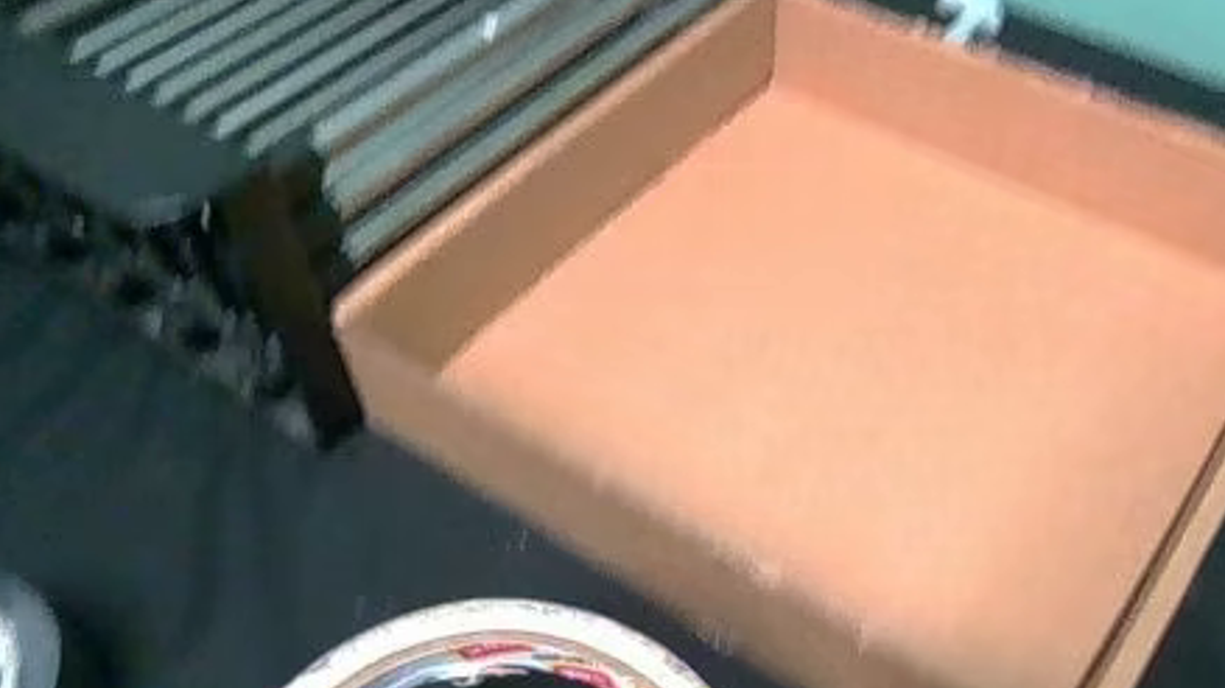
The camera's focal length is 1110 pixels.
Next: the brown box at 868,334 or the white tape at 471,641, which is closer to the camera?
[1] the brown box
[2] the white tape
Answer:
2
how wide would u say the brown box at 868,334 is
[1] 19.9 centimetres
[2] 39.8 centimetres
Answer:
1
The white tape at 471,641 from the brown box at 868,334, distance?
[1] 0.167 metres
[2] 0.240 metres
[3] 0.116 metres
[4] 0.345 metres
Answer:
1
